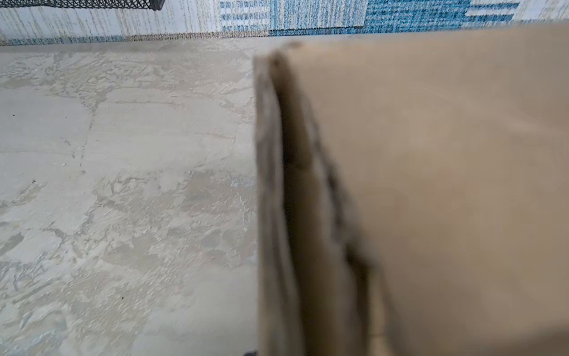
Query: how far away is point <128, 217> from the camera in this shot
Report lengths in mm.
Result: 212 millimetres
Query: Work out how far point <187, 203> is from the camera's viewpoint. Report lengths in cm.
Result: 22.3 centimetres
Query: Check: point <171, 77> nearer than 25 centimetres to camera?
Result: nope
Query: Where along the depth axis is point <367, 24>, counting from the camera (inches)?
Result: 17.4 inches
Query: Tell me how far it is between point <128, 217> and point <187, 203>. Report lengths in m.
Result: 0.043 metres
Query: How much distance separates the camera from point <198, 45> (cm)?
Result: 37.5 centimetres
